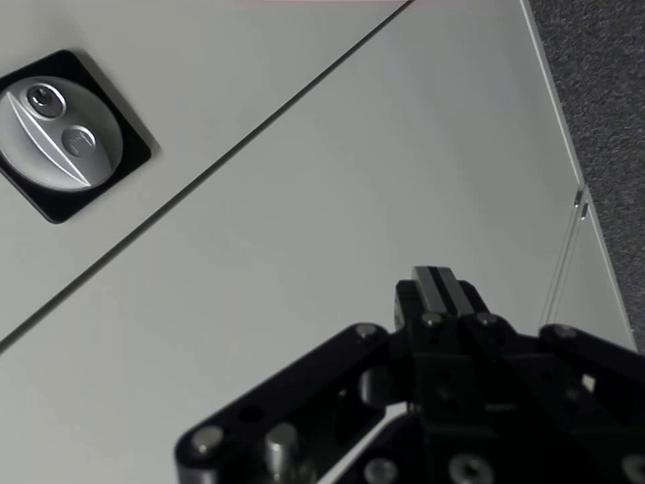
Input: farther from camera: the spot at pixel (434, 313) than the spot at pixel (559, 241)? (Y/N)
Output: N.
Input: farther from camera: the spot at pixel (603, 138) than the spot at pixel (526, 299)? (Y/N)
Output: Y.
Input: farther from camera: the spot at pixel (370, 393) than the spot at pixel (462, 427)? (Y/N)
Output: Y.
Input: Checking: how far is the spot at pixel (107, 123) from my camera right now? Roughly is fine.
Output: 32 centimeters.
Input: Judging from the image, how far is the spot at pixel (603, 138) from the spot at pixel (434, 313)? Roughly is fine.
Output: 116 centimeters.
